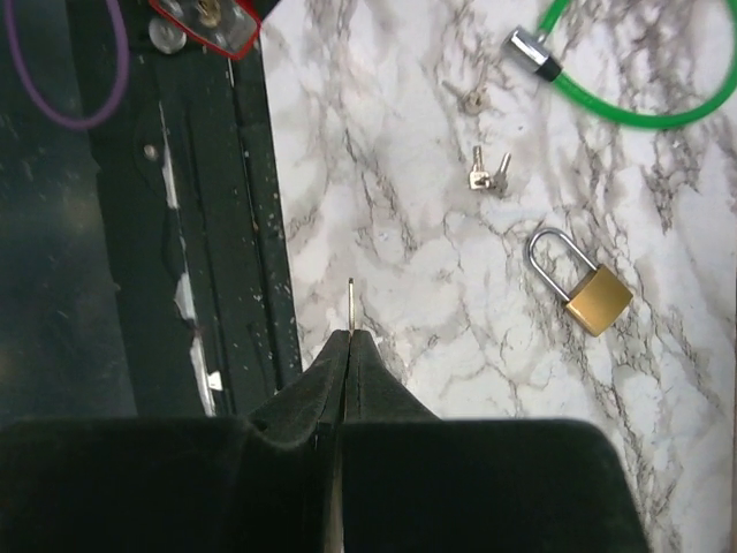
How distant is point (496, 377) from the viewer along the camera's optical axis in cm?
43.4

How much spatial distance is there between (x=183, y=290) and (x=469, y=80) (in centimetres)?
32.4

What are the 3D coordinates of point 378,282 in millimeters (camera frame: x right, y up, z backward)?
(6, -4, -417)

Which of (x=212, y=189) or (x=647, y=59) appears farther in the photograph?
(x=647, y=59)

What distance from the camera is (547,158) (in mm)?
435

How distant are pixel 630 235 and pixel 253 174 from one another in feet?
1.22

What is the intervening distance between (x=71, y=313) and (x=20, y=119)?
0.17 metres

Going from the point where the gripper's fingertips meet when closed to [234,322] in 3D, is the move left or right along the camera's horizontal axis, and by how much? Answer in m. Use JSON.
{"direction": "left", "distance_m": 0.116}

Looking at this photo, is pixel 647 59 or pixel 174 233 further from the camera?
pixel 647 59

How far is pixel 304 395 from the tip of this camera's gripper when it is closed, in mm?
60

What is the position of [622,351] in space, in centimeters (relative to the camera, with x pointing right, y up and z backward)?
(25.2, -7.3, -45.1)

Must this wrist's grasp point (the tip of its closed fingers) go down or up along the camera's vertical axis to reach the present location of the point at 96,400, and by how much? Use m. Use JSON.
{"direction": "down", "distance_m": 0.085}

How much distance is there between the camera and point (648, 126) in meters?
0.44

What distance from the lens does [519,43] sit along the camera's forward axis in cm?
41.0

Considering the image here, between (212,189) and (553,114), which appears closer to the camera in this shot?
(212,189)

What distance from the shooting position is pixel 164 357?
391mm

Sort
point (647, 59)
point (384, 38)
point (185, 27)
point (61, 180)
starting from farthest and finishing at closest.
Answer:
point (647, 59), point (384, 38), point (61, 180), point (185, 27)

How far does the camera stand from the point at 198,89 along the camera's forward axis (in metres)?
0.39

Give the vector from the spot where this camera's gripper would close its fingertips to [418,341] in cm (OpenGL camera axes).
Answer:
(5.0, -3.9, -27.4)

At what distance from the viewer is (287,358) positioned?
0.41 m

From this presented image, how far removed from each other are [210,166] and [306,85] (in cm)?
11.2

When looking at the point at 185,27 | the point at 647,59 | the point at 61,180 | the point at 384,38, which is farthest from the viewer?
the point at 647,59

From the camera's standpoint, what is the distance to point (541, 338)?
17.30 inches

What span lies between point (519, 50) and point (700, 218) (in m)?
0.25

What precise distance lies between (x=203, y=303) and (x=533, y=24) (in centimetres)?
40.4

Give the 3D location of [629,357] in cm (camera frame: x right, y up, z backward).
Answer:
(26.0, -7.9, -45.3)

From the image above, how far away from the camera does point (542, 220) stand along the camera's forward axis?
1.431ft
